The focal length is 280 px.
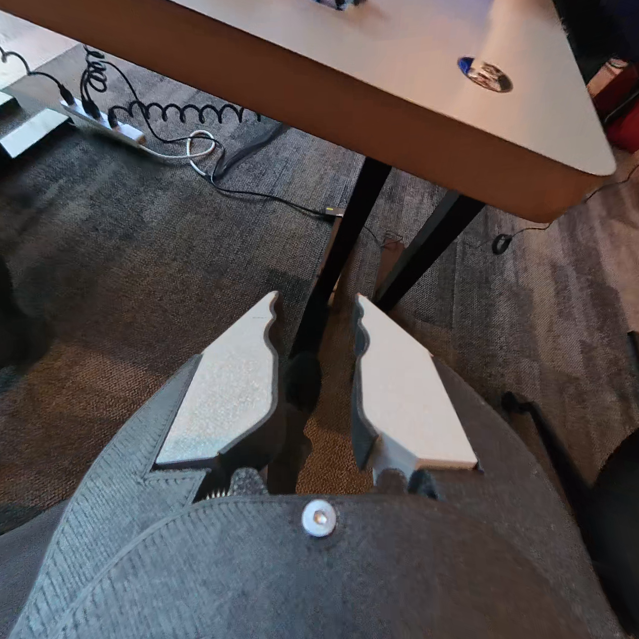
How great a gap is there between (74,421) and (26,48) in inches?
57.28

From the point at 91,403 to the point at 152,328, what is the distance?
0.698ft

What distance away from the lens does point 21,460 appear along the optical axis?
0.575m

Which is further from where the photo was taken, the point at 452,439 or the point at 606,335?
the point at 606,335

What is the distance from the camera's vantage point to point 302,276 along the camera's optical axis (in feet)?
3.017

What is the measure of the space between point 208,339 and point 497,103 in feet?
2.454

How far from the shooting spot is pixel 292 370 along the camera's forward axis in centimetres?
76.9

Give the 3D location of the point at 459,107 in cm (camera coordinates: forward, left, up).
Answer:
(14.1, -6.9, 10.4)

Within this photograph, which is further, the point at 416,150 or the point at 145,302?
the point at 145,302

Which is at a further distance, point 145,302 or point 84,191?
point 84,191

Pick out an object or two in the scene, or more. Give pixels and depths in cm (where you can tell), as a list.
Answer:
- round cable grommet (486, 73)
- white power strip (102, 124): 94.8 cm
- pale table (400, 126): 14.3 cm

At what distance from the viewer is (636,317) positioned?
3.813ft

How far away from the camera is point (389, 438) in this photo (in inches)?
2.66

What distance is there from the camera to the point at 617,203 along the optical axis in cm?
154.4

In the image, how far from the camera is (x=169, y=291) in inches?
31.48

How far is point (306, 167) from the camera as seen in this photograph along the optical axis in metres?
1.151

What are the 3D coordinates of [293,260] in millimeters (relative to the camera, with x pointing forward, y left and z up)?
(940, 87, 195)

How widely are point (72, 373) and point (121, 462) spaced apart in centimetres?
81.4
